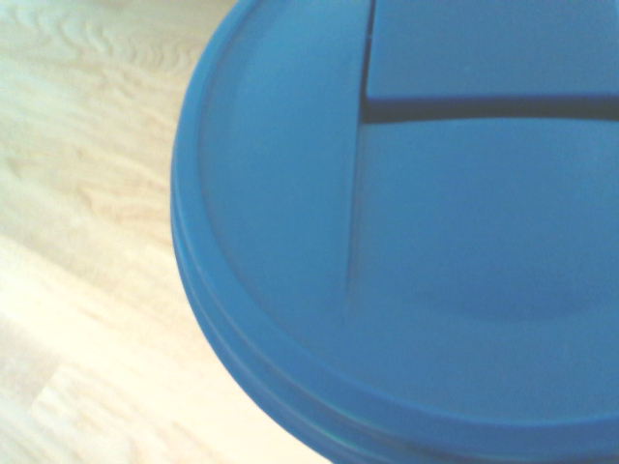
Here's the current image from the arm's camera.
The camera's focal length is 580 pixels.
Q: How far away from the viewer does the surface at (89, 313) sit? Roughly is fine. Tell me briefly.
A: About 46 cm from the camera.
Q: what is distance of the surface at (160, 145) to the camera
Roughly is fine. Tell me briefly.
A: 51 cm or so.
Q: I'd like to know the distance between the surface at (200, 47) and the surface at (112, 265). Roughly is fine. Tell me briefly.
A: Close to 22 cm.
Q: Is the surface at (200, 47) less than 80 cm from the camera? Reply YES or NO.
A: YES.
